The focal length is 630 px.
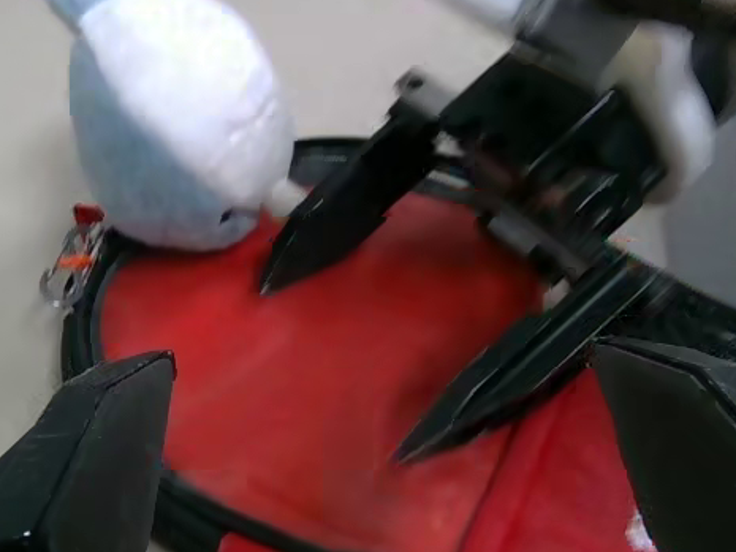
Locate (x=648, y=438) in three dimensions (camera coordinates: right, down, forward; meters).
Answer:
(0.039, 0.023, 0.089)

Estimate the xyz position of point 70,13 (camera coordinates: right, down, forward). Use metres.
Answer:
(-0.088, -0.078, 0.181)

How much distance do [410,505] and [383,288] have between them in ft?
0.244

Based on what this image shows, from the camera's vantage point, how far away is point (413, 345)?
193 millimetres

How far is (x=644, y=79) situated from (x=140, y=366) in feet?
0.414

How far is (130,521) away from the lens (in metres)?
0.076

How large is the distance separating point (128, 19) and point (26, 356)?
10.4cm

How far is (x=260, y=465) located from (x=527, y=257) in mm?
106

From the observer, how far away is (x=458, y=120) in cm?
16.5

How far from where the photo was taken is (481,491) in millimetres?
160

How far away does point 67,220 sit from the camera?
220 millimetres

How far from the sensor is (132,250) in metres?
0.208

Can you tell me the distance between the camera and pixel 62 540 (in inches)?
2.32

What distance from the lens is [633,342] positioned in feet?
0.323

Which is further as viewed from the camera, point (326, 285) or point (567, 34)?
point (326, 285)

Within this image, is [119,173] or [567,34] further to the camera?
[119,173]

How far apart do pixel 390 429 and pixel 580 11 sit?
11.1 centimetres

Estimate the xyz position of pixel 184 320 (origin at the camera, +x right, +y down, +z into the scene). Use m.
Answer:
(-0.057, 0.014, 0.192)

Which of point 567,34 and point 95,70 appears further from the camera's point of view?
point 95,70

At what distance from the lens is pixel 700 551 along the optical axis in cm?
7.6

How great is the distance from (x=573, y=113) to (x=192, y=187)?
0.103m
